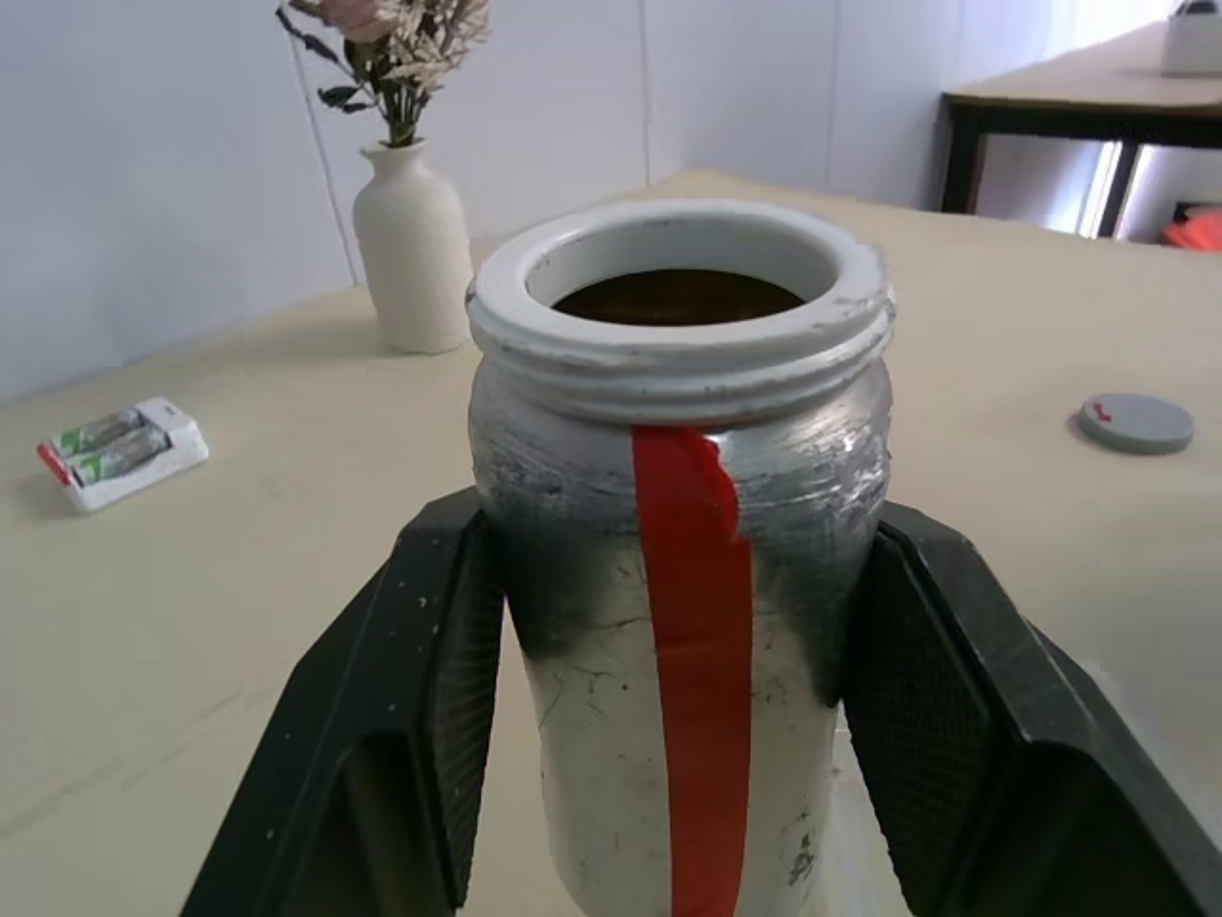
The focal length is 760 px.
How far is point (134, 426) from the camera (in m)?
0.44
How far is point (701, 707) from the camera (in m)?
0.08
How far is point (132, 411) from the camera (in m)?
0.45
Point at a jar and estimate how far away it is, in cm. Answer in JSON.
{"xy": [680, 478], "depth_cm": 6.4}
